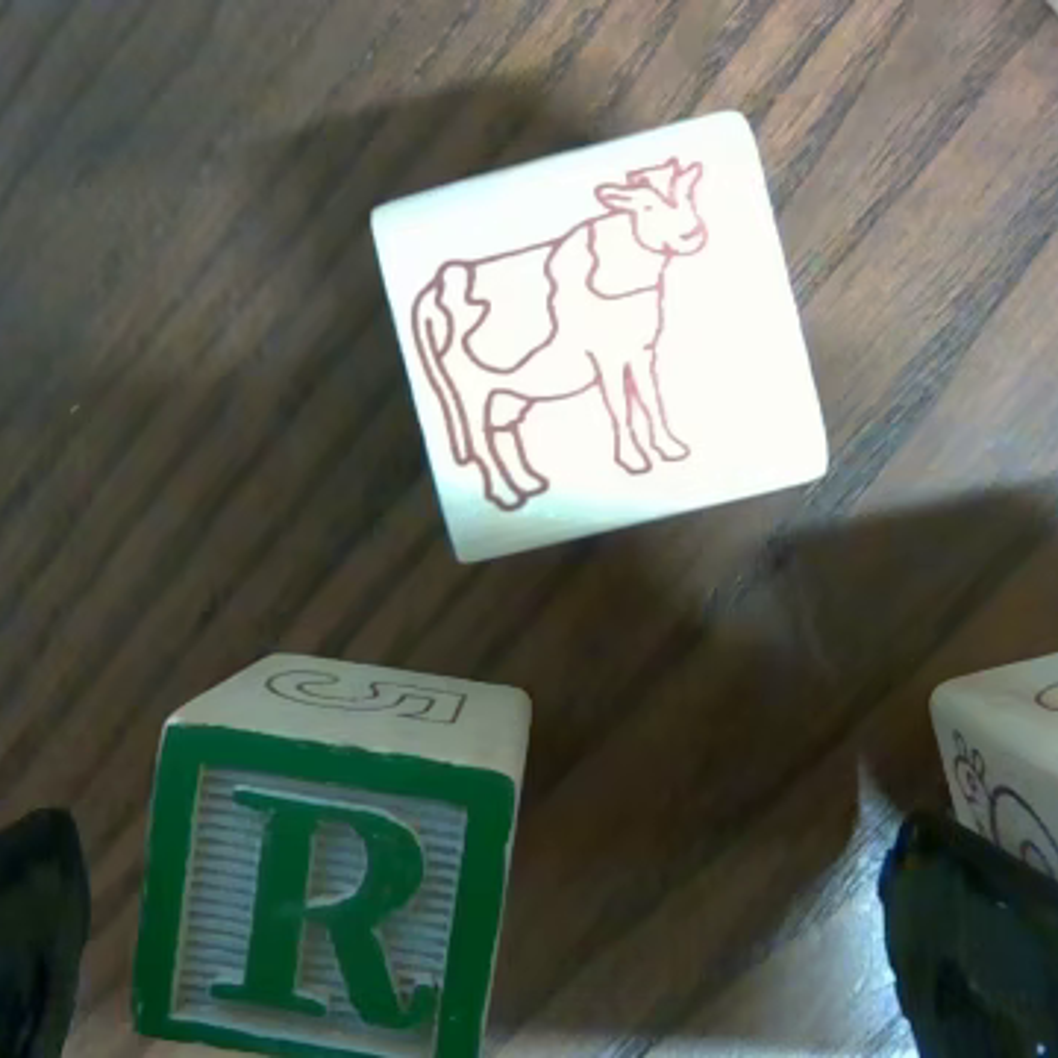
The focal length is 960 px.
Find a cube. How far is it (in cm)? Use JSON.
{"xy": [339, 765], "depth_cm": 7.7}
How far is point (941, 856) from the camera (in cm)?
8.2
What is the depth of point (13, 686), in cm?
11.1
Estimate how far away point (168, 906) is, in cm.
7.8
